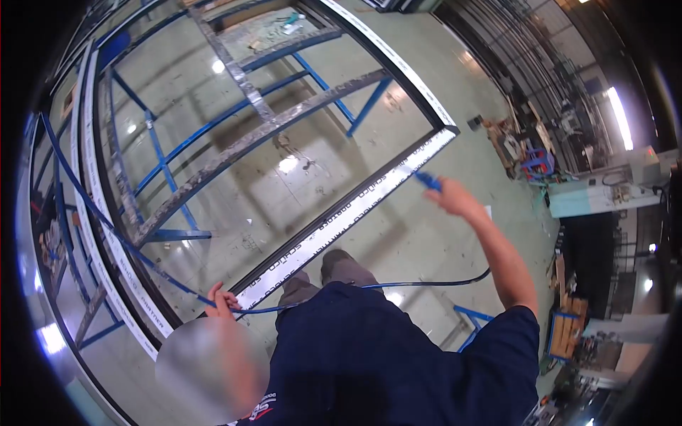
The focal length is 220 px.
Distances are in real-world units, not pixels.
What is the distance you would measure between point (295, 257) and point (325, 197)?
3.107ft

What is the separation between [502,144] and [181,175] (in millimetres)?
3005

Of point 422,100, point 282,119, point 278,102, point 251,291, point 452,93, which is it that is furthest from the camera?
point 452,93

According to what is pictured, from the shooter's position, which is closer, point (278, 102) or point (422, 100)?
point (422, 100)

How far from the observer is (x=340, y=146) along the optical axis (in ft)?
5.09

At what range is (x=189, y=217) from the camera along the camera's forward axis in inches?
41.30

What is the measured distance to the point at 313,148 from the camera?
1.50 m

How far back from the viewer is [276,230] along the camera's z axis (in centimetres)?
137.2

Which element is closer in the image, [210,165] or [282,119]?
[210,165]

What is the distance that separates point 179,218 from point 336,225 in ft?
3.69

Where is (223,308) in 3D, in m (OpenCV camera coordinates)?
(-0.293, 0.218, 0.400)

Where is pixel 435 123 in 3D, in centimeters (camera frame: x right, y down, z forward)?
(35.1, -37.6, 81.4)

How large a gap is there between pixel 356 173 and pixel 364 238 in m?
0.47

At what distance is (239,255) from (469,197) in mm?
1334

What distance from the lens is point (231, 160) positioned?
23.98 inches

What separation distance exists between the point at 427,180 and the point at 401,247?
1.18 metres

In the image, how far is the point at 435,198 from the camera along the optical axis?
1.519ft

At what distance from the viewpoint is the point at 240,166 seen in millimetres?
1321

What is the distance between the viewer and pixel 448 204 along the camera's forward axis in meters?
0.43

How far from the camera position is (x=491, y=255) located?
1.169ft

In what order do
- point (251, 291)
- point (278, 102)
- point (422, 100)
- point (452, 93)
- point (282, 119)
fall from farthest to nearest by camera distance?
1. point (452, 93)
2. point (278, 102)
3. point (422, 100)
4. point (282, 119)
5. point (251, 291)

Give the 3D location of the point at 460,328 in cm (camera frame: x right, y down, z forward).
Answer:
(109.5, 116.5, 178.4)
